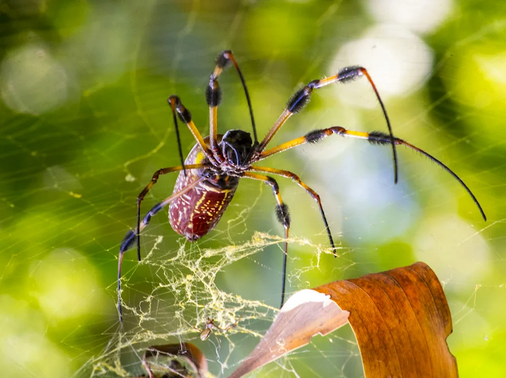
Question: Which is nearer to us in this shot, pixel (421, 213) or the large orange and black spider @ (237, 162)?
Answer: The large orange and black spider @ (237, 162)

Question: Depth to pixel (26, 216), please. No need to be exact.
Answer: 138 mm

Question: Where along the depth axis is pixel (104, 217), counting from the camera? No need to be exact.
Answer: 146 mm

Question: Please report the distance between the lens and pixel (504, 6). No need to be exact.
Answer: 126 mm

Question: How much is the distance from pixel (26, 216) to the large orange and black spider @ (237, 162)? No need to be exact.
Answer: 72 mm

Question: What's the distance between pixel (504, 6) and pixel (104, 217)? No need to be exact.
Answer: 133 mm

